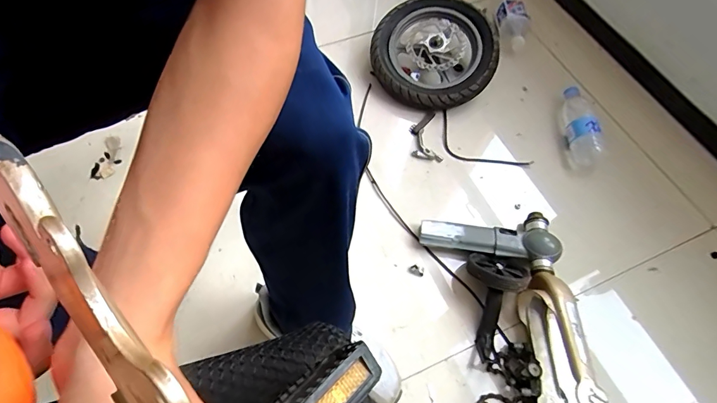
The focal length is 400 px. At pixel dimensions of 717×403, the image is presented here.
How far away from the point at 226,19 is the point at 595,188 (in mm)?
1210

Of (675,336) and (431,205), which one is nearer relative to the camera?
(431,205)

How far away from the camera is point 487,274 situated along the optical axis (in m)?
0.723

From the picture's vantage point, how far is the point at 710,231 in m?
0.924

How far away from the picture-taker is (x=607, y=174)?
1.117 m

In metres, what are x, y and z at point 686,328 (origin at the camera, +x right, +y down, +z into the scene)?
(0.787, 0.309, 1.030)

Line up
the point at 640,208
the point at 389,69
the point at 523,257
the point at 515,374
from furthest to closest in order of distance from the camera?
the point at 640,208
the point at 389,69
the point at 523,257
the point at 515,374

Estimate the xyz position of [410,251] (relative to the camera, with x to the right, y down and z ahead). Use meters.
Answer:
(0.100, 0.099, 0.803)

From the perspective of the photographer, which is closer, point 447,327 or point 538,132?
point 447,327

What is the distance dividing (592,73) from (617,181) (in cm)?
29.1

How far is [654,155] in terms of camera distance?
0.958 meters

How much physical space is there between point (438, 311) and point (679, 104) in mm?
741

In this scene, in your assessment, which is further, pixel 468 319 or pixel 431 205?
pixel 431 205

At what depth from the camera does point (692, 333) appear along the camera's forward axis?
3.336 feet

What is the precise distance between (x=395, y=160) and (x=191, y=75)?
0.697 metres

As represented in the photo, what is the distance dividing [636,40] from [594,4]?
0.418 ft

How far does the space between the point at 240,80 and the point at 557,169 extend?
3.045ft

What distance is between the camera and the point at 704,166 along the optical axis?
945 millimetres

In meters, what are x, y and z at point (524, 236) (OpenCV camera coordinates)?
(0.313, 0.069, 0.796)

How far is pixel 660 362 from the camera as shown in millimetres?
1443

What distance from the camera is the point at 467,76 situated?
0.947m

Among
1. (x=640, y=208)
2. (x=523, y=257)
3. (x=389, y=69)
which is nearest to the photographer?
(x=523, y=257)

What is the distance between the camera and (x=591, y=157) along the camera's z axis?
0.894 m
